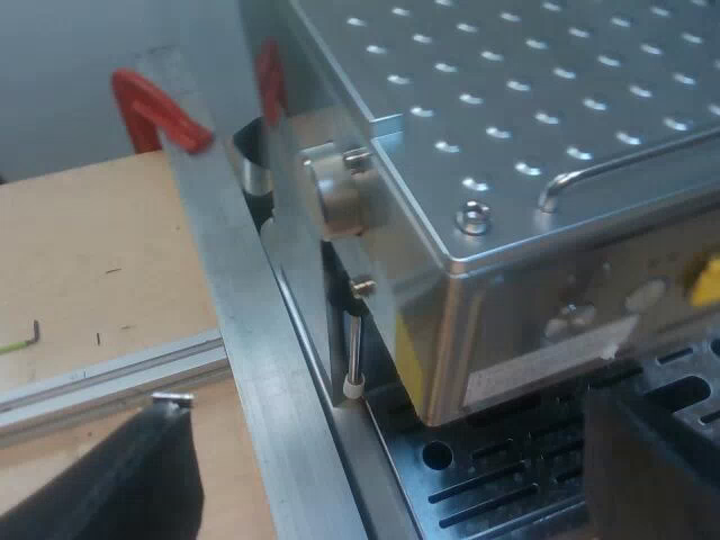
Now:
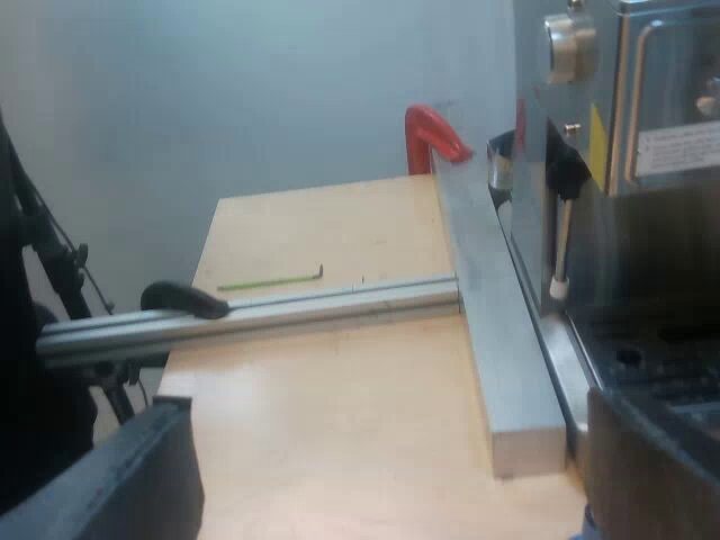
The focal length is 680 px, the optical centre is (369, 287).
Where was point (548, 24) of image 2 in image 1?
[311, 163]
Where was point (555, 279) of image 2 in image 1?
[348, 381]
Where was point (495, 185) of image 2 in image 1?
[250, 188]
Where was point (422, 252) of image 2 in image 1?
[171, 283]
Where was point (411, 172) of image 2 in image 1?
[136, 150]
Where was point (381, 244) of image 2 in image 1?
[115, 276]
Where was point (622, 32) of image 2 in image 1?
[449, 289]
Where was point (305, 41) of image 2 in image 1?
out of view
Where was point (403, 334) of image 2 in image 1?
hidden
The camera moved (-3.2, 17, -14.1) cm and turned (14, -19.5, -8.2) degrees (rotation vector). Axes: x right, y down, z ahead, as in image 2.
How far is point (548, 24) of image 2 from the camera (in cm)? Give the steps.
In image 1: (311, 163)
Lens distortion: small
Without the rotation = (311, 163) rotated by (-14, 19.5, 8.2) degrees = (553, 340)
Disparity in y = 340 - 24 = 316 px
Pixels from centre = 340 - 287 = 53 px
Depth = (focal length * move down - pixels from centre * move ahead) / disparity = (680 * 17 - 53 * (-14.1)) / 316 = (11560 - (-747.3)) / 316 = 12307.3 / 316 = 38.9 cm
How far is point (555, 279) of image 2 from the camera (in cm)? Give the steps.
In image 1: (348, 381)
Lens distortion: small
Without the rotation = (348, 381) rotated by (-14, 19.5, 8.2) degrees = (565, 583)
Disparity in y = 583 - 279 = 304 px
Pixels from centre = 583 - 287 = 296 px
Depth = (focal length * move down - pixels from centre * move ahead) / disparity = (680 * 17 - 296 * (-14.1)) / 304 = (11560 - (-4173.6)) / 304 = 15733.6 / 304 = 51.8 cm
